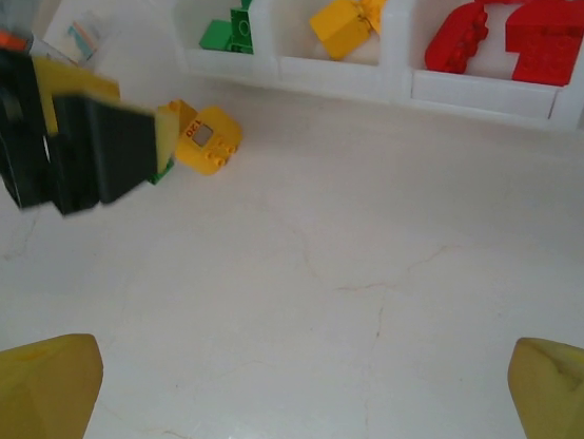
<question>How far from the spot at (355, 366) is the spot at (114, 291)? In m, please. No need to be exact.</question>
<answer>0.26 m</answer>
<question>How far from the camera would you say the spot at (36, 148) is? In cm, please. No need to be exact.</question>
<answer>22 cm</answer>
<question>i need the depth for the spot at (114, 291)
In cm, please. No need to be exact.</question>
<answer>42 cm</answer>
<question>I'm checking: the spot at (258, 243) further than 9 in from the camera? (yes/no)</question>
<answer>yes</answer>
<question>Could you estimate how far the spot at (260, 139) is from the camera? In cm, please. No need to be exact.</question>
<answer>39 cm</answer>
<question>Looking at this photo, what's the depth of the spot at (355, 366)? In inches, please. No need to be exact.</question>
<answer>11 in</answer>
